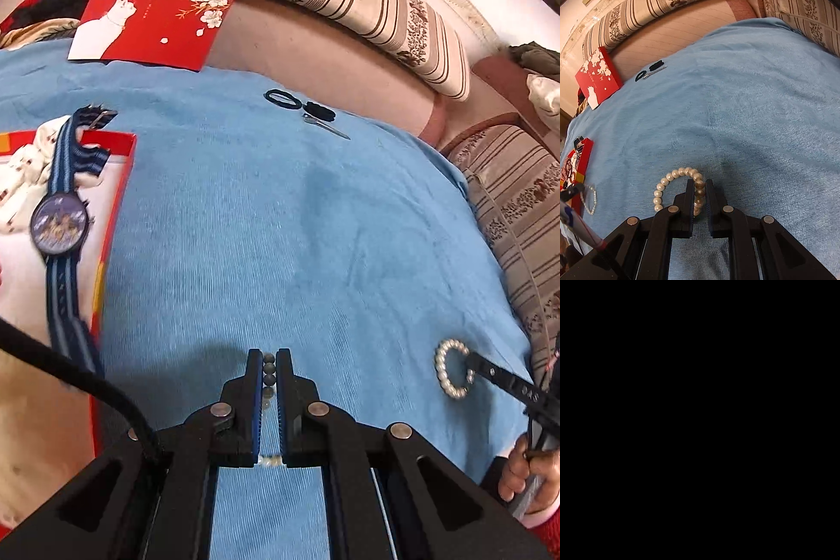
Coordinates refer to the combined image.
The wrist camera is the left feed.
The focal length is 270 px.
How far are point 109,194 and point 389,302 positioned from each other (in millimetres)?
245

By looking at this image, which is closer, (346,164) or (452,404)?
(452,404)

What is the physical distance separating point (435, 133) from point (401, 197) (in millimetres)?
427

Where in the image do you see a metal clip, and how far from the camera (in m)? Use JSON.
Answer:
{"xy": [327, 127], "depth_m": 0.341}

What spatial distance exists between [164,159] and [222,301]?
131 millimetres

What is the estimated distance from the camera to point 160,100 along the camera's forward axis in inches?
8.43

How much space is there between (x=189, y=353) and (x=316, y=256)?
12.5 centimetres

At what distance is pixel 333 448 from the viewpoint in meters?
0.060

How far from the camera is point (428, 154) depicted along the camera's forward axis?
1.765 ft

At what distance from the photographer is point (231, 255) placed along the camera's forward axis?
17.6 centimetres

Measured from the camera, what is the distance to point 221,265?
169 millimetres

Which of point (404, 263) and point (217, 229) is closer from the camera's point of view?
point (217, 229)

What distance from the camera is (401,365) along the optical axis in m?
0.200

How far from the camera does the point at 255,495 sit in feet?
0.356

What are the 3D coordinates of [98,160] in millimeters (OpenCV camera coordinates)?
(-122, -84, 136)

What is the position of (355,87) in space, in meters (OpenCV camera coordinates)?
(0.165, -0.412, 0.438)

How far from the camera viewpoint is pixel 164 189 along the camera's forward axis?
176 mm

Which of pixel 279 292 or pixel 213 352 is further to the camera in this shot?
pixel 279 292
